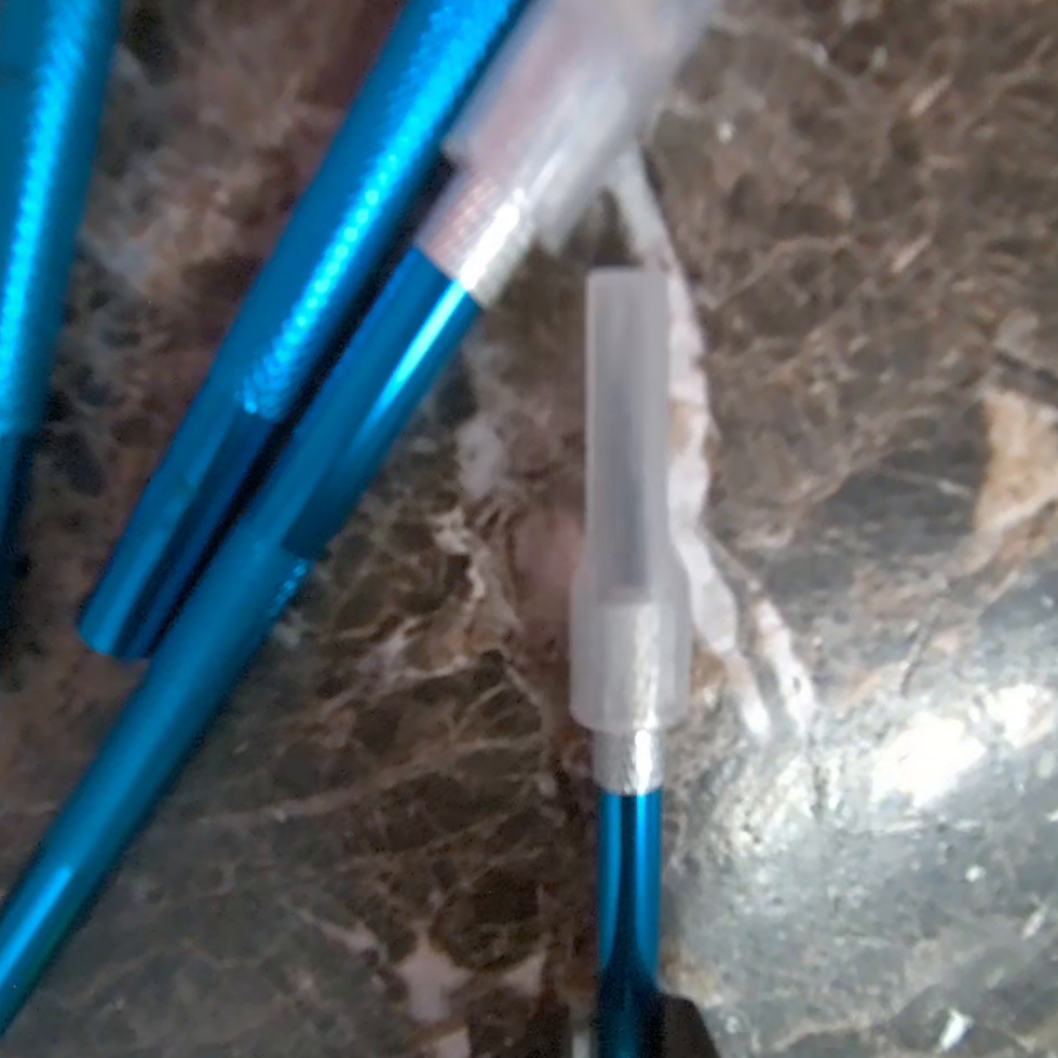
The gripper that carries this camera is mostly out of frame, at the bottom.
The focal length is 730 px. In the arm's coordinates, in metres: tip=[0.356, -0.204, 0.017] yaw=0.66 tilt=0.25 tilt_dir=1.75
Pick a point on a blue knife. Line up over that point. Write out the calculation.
Blue knife: at (628, 895)
Going straight down, the gripper lands at: (613, 1040)
Error right in the image ≈ 0.001 m
Error up in the image ≈ 0.022 m
Image right, in the arm's axes = (cos(yaw), sin(yaw)) = (cos(0.66), sin(0.66)) = (0.790, 0.613)
Image up, in the arm's axes = (-sin(yaw), cos(yaw)) = (-0.613, 0.790)
Move = error right * image right + error up * image up = 0.001 * (0.790, 0.613) + 0.022 * (-0.613, 0.790) = (-0.013, 0.018) m
Target = tip + move = (0.356, -0.204) + (-0.013, 0.018) = (0.343, -0.186) m
Distance to move = sqrt((-0.013)^2 + 0.018^2) = 0.022 m
Already lined up (within 0.02 m)? 0.022 >= 0.02, so no
